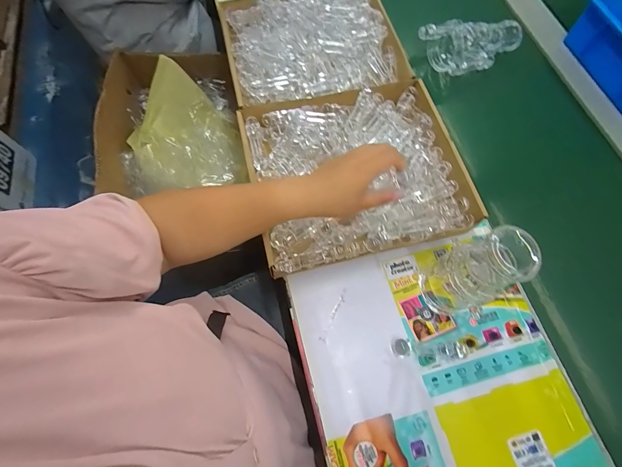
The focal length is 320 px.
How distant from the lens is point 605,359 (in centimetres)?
99.2

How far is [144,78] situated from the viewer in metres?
0.776

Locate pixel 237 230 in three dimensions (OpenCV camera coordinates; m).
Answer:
(-0.092, -0.004, 0.393)

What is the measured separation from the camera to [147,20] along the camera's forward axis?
76.2cm

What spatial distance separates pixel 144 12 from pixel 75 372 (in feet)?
2.813

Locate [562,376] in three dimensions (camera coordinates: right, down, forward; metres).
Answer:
(0.330, 0.187, 0.415)

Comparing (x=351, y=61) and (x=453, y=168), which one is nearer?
(x=453, y=168)

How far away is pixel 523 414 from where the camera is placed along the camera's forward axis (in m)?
0.409

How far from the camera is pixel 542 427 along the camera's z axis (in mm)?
400

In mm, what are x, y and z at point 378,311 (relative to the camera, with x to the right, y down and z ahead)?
(95, 110, 449)

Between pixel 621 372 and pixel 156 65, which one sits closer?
pixel 156 65

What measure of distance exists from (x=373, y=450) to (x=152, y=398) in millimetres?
286

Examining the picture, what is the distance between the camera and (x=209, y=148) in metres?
0.805

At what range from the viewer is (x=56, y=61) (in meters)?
1.636

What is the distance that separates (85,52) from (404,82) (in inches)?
73.59

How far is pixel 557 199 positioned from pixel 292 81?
0.757m

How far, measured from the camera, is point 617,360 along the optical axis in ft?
3.166

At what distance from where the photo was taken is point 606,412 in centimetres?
94.2

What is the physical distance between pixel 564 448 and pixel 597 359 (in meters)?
0.873

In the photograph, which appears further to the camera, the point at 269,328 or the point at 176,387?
the point at 269,328

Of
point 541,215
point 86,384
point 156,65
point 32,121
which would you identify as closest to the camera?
point 86,384

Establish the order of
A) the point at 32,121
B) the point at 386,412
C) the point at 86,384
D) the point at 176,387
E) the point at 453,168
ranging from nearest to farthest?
the point at 86,384, the point at 176,387, the point at 386,412, the point at 453,168, the point at 32,121

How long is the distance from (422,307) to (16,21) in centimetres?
236.2
